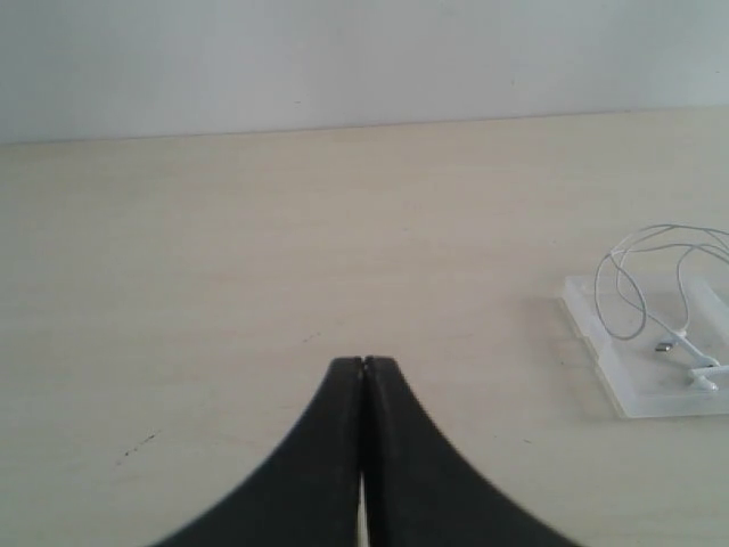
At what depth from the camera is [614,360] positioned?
0.347 meters

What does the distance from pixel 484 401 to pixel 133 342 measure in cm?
22.8

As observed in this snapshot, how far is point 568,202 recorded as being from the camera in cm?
51.1

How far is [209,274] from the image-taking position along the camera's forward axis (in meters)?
0.432

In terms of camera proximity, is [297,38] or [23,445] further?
[297,38]

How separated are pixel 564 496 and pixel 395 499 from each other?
251 mm

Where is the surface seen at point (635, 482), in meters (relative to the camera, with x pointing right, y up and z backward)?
(0.137, -0.118, -0.285)

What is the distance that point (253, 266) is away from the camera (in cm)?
44.0

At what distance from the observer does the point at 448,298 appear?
0.404 meters

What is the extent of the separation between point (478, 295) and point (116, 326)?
0.833 feet

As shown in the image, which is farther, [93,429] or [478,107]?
[478,107]

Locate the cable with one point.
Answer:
(627,286)

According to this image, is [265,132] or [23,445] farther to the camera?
[265,132]

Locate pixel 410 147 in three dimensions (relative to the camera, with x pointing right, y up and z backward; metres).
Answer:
(0.053, 0.111, -0.615)

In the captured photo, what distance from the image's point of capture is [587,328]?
37.3 centimetres

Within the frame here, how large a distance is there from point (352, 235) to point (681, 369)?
25.5 centimetres

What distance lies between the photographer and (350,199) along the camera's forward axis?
1.713 ft

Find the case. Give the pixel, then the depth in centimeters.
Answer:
(638, 393), 32.9 centimeters

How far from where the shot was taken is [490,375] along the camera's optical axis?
1.127ft
